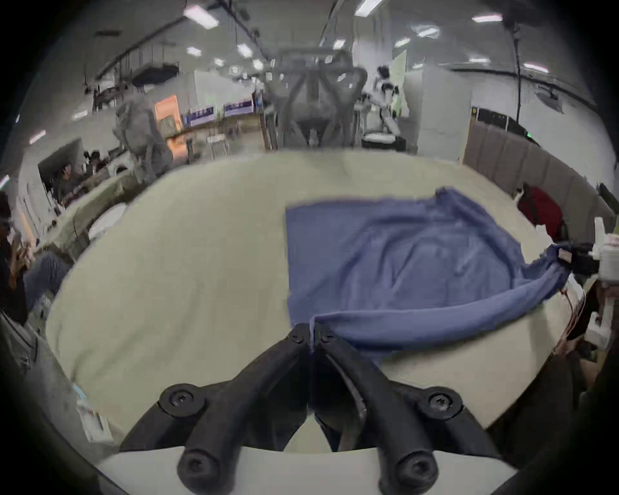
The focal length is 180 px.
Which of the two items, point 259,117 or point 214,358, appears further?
point 259,117

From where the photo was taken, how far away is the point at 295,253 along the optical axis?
0.996 ft

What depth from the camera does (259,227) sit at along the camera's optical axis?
0.37 meters

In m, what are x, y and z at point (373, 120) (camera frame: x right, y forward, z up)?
(1.166, 2.733, 2.370)

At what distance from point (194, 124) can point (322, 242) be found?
2.10 metres

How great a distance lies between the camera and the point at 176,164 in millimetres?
1168

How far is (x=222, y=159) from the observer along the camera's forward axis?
0.90 metres

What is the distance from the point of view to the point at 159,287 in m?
0.25

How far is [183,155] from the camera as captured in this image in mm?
1265

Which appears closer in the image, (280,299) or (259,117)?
(280,299)

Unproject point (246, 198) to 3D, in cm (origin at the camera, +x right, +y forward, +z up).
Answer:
(-17.5, 47.3, 13.6)

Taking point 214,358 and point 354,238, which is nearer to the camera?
point 214,358

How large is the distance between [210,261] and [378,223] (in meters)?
0.33

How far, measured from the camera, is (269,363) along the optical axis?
0.241 ft

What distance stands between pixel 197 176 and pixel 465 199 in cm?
102.9

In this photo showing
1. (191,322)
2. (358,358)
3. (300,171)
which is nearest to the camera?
(358,358)

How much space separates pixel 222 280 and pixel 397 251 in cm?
28.8

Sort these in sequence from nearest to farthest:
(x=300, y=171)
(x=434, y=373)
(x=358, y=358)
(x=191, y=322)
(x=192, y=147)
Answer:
1. (x=358, y=358)
2. (x=434, y=373)
3. (x=191, y=322)
4. (x=300, y=171)
5. (x=192, y=147)

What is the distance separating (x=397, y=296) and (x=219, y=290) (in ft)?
0.84

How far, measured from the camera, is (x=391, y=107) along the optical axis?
7.097 feet

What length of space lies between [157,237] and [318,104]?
35.64 inches

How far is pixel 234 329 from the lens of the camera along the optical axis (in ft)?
0.67

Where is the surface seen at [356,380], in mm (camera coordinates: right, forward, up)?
(19, 61, -55)
